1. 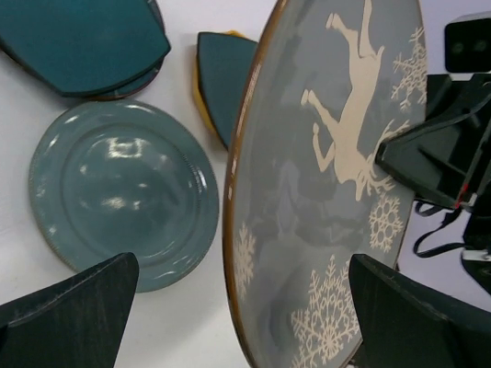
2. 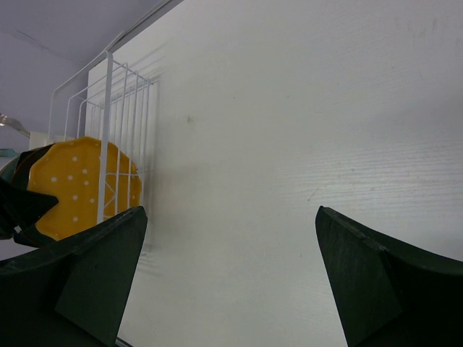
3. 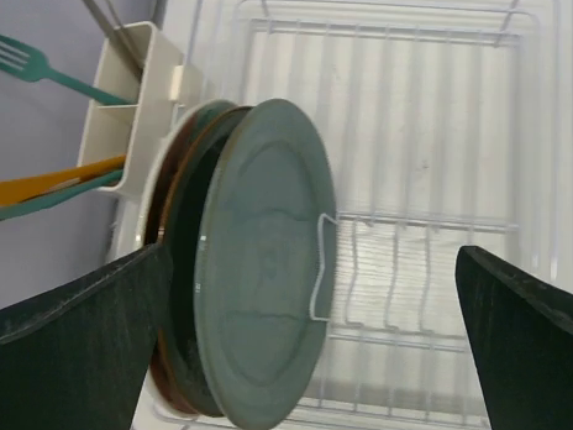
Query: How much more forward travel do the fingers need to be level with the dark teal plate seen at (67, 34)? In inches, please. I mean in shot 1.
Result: about 11.4 inches
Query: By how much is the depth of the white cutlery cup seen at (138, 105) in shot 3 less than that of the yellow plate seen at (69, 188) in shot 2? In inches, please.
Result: 5.5 inches
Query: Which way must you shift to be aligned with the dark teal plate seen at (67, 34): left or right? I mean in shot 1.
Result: left
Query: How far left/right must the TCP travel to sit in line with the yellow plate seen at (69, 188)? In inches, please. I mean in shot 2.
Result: 10.6 inches left
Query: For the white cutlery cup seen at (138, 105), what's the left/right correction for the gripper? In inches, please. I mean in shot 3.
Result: 5.1 inches left
